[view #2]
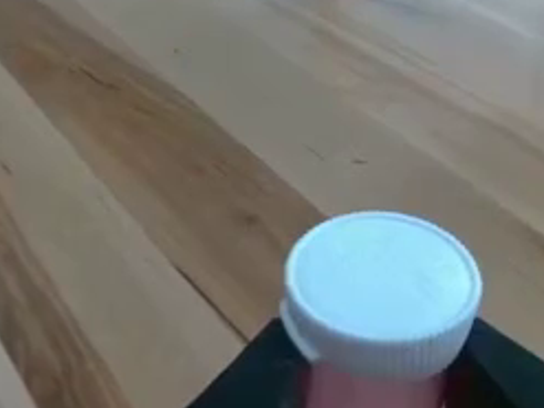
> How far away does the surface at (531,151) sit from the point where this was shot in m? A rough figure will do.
0.22 m
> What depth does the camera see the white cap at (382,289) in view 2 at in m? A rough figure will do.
0.09 m
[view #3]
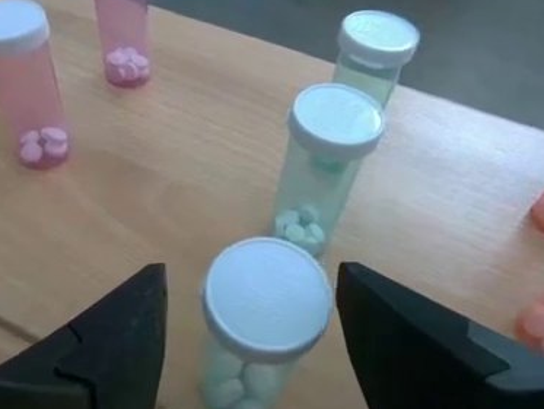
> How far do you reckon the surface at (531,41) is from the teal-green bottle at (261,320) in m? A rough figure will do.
2.68 m
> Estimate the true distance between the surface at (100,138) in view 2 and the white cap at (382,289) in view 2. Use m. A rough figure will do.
0.16 m
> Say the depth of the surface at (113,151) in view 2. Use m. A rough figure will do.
0.22 m
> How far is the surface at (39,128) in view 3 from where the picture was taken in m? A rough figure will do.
0.17 m
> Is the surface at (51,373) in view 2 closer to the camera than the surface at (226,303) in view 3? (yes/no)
No
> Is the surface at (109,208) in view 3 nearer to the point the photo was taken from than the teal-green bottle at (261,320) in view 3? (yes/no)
No
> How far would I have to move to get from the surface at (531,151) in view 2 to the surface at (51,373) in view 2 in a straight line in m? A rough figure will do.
0.15 m
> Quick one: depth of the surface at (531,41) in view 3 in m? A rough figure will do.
2.35 m
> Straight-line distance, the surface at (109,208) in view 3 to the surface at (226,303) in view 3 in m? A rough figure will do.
0.10 m
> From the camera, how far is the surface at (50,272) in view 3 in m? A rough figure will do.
0.16 m
